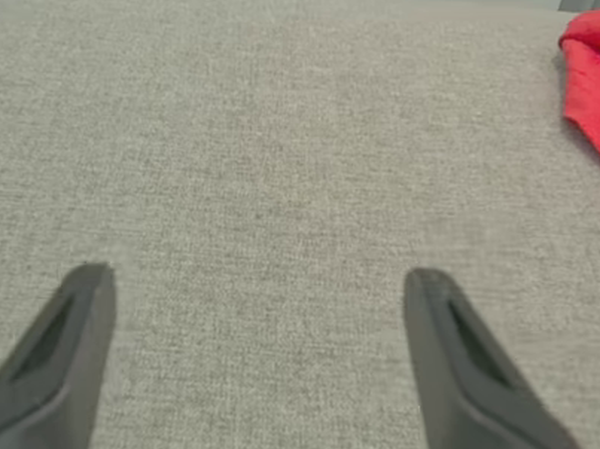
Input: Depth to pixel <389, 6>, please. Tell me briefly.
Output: Around 38.5 cm.
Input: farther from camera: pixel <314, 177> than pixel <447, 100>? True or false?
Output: false
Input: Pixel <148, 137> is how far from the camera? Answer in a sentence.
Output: I'd say 25.3 cm.
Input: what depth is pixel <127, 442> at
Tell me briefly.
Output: 16.4 cm or so.
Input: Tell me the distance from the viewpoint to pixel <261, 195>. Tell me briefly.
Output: Looks like 23.4 cm.
